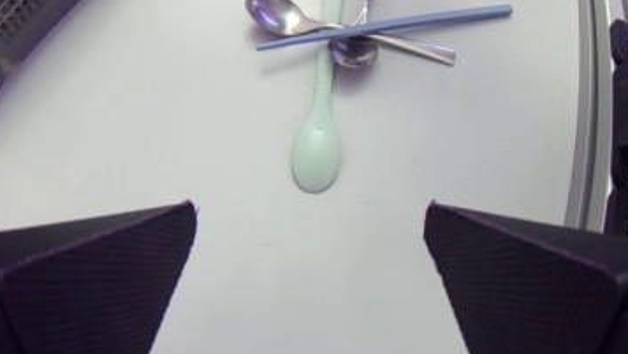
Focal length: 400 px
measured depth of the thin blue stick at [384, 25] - 0.22 metres
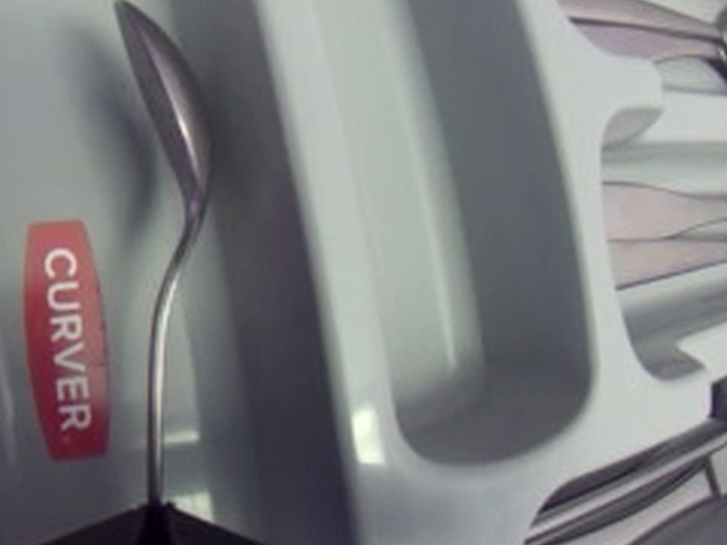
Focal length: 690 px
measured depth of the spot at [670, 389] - 0.13 metres
